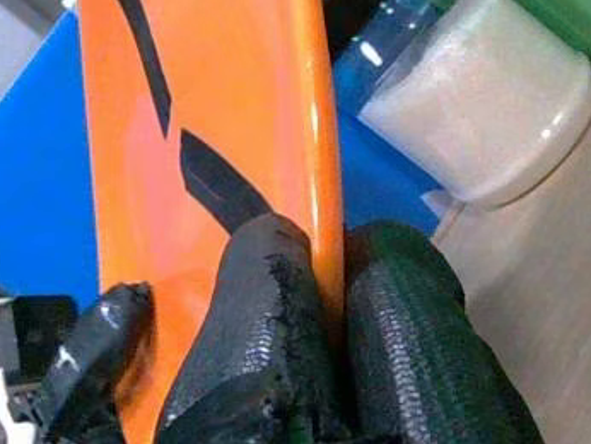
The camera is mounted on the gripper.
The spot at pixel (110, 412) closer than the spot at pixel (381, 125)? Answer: yes
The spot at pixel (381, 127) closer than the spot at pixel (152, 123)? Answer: no
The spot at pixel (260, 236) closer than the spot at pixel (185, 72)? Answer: yes
